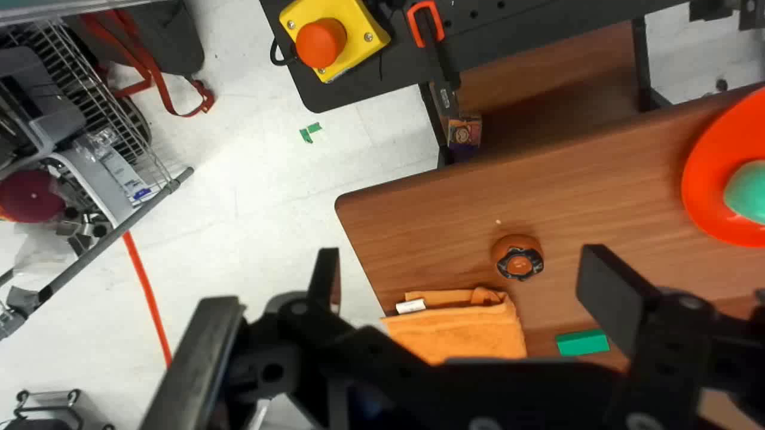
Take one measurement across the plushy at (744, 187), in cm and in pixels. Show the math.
Actual size: about 5.2 cm
Edges: (744, 165), (744, 217)
Size in the image = 217 - 165 = 52 px
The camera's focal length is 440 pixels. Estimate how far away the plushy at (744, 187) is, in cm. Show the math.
Depth = focal length * actual size / size in the image = 440 * 5.2 / 52 = 44.0 cm
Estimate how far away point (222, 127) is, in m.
1.44
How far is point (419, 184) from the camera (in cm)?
53.1
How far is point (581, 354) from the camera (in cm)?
59.8
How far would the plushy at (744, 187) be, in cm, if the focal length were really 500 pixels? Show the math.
Depth = focal length * actual size / size in the image = 500 * 5.2 / 52 = 50.0 cm
